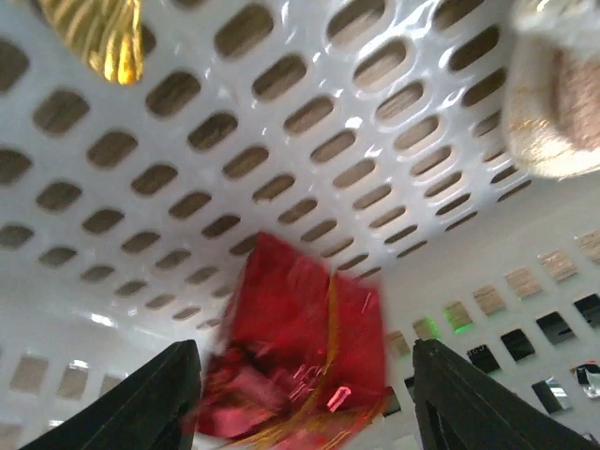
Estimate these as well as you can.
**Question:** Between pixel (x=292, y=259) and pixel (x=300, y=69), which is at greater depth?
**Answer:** Pixel (x=292, y=259) is further.

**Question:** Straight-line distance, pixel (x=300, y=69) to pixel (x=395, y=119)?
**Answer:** Just about 2.3 centimeters.

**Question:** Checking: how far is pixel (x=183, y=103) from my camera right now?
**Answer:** It's roughly 6.3 centimeters from the lens.

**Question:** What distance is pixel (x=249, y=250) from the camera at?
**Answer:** Somewhere near 9.5 centimeters.

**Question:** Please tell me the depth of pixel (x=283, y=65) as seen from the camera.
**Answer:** 6.3 centimeters from the camera.

